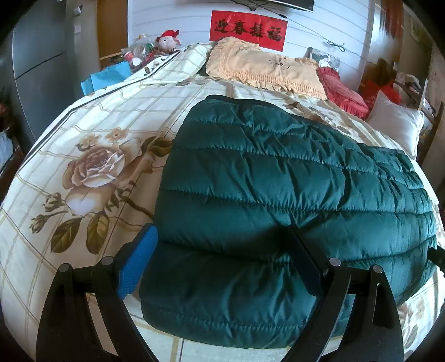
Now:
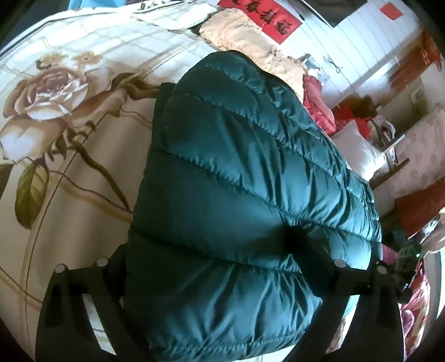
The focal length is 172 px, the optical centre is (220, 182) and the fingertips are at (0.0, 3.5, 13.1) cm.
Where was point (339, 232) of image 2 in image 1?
[343, 214]
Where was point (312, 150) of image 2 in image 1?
[286, 148]
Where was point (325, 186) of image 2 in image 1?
[306, 173]
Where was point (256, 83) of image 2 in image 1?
[226, 116]
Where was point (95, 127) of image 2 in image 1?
[135, 184]
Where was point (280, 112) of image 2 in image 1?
[249, 129]
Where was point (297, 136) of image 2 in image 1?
[267, 142]
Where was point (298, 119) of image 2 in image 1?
[274, 127]
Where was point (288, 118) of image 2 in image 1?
[260, 131]
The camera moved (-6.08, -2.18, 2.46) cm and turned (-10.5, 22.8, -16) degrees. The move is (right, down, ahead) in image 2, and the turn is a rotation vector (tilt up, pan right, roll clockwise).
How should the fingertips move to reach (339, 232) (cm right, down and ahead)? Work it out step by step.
Match in image 1: (343, 214)
Lens distortion: too large to triangulate
Depth: about 11.1 cm
Right of the camera: about 9.8 cm
Down from the camera: about 4.1 cm
From the fingertips = (right, down, depth) - fingertips = (9.8, 4.1, 11.1) - (0.0, 3.5, 13.1) = (9.8, 0.6, -2.0) cm
Between the fingers? no
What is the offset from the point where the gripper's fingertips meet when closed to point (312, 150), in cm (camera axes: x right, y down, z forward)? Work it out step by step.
Match in image 1: (286, 148)
Lens distortion: noticeable, but triangulation still works here
Without the rotation = (286, 148) rotated by (10.5, -22.8, 16) degrees = (227, 128)
Shift in x = 227 - 312 = -85 px
Pixels from centre = 227 - 220 = 7 px
Depth = (focal length * move right - pixels from centre * move ahead) / shift = (172 * (-6.08) - 7 * 2.46) / (-85) = (-1045.76 - 17.22) / (-85) = -1062.98 / (-85) = 12.5 cm
Right of the camera: about 7.6 cm
Down from the camera: about -2.6 cm
From the fingertips = (right, down, depth) - fingertips = (7.6, -2.6, 12.5) - (0.0, 3.5, 13.1) = (7.6, -6.1, -0.6) cm
Between the fingers? no
